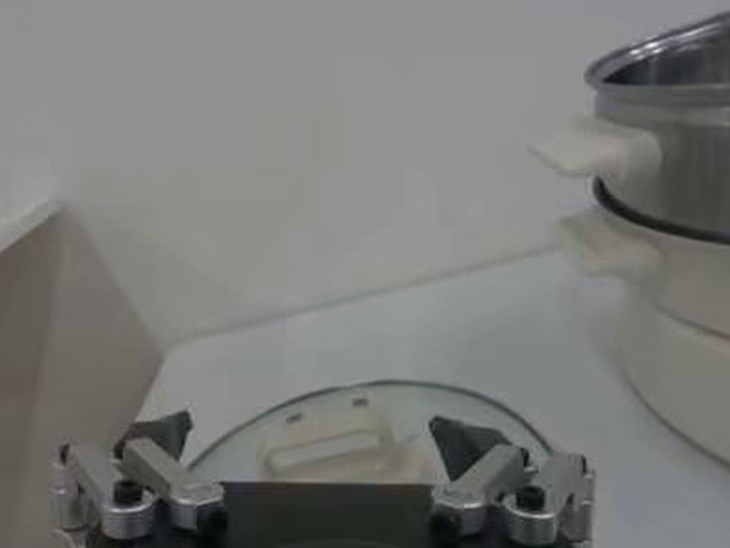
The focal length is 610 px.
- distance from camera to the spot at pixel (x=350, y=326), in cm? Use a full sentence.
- The camera sees the spot at pixel (x=350, y=326) at a depth of 63.9 cm.
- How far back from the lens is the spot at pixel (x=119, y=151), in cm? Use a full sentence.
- From where the picture was taken, the spot at pixel (x=119, y=151) is about 63.1 cm away.
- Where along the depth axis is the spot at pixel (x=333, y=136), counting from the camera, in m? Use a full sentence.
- The spot at pixel (x=333, y=136) sits 0.636 m from the camera.
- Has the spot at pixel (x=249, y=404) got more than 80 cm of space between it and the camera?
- Nope
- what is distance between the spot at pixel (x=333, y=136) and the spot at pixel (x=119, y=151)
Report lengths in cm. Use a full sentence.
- From the spot at pixel (x=333, y=136) to the spot at pixel (x=119, y=151) it is 23.0 cm.
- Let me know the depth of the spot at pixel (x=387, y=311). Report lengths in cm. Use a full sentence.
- The camera is separated from the spot at pixel (x=387, y=311) by 64.9 cm.
